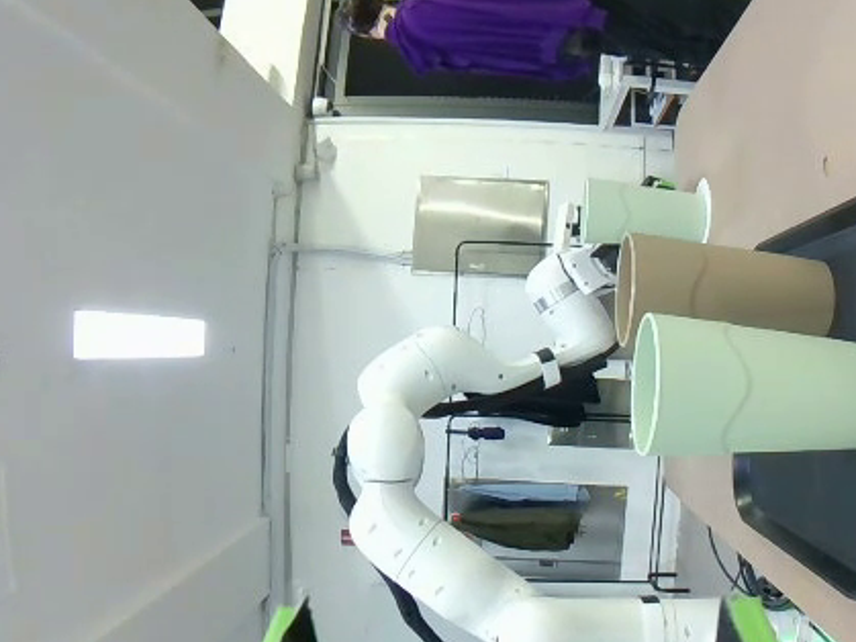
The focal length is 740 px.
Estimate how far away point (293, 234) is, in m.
4.45
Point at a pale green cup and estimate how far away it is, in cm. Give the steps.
Position in the image: (718, 389)
Opposite edges: (766, 330), (766, 450)
Span in the image = 450 - 330 = 120 px
Physical span ≈ 7.1 cm
Distance from the camera = focal length · physical span / span in the image = 740 · 7.1 / 120 = 43.8 cm
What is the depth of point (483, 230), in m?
4.42
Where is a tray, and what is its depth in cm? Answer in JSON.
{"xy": [832, 508], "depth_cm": 49.9}
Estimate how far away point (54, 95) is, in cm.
198.6
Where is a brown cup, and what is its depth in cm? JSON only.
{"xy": [669, 277], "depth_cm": 50.2}
